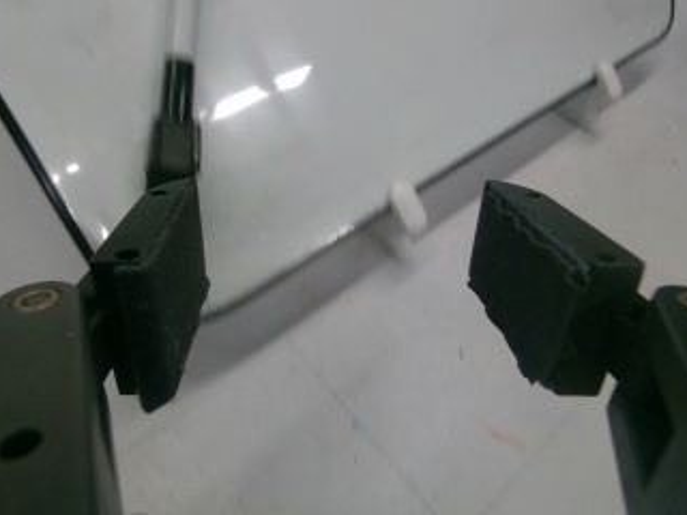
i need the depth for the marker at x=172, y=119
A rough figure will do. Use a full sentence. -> Relative to the camera, the marker at x=172, y=119 sits at a depth of 14 cm.
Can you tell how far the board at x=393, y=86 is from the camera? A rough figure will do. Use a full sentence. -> The board at x=393, y=86 has a depth from the camera of 20 cm.
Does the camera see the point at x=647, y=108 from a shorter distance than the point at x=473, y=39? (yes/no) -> No
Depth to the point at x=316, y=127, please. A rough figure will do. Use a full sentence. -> Along the camera's viewing axis, the point at x=316, y=127 is 18 cm out.
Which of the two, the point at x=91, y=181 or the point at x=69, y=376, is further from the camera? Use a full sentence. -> In terms of distance to the camera, between the point at x=91, y=181 and the point at x=69, y=376 the larger belongs to the point at x=91, y=181.
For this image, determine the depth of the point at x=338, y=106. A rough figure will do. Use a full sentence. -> Measured from the camera, the point at x=338, y=106 is 19 cm away.
